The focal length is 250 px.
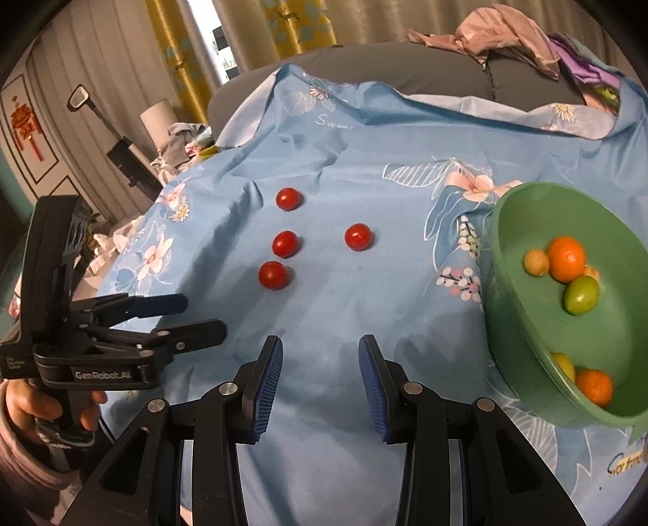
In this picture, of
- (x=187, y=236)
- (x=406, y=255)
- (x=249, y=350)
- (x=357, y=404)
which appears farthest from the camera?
(x=187, y=236)

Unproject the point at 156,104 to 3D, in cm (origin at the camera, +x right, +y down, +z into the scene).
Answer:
(-75.7, -78.7, 73.5)

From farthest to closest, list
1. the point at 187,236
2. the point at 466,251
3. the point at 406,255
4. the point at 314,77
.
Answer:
the point at 314,77 → the point at 187,236 → the point at 406,255 → the point at 466,251

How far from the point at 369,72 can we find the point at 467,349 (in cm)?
56.6

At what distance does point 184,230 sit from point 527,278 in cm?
46.2

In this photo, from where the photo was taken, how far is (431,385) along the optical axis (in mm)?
134

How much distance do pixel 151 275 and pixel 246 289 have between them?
194 mm

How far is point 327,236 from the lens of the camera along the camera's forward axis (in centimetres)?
27.4

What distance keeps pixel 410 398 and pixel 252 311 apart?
0.614ft

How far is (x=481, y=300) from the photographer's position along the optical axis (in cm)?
14.7

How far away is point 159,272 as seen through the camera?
0.314 metres

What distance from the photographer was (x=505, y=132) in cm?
34.3

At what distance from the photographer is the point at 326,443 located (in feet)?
0.455

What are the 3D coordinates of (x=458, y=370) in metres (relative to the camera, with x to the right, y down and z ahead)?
(0.083, 0.057, 0.129)

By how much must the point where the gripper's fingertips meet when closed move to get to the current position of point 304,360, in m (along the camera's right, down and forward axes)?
(-0.015, 0.028, 0.058)

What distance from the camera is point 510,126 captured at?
339mm

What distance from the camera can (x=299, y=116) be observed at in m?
0.487

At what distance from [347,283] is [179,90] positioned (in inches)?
52.35

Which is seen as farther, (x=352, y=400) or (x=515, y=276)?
(x=515, y=276)

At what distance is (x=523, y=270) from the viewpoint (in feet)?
0.578

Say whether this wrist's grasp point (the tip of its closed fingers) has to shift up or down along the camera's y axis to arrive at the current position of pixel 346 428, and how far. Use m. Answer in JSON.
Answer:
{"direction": "down", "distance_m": 0.052}

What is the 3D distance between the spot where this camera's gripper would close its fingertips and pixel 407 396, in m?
0.062

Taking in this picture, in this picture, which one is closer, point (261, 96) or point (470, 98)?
point (470, 98)

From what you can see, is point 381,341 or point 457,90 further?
point 457,90

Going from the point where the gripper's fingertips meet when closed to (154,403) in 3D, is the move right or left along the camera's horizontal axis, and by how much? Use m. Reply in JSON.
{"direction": "left", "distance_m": 0.057}

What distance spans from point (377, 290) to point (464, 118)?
0.466 metres

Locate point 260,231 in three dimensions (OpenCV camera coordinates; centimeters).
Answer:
(-8.1, -5.9, 31.0)
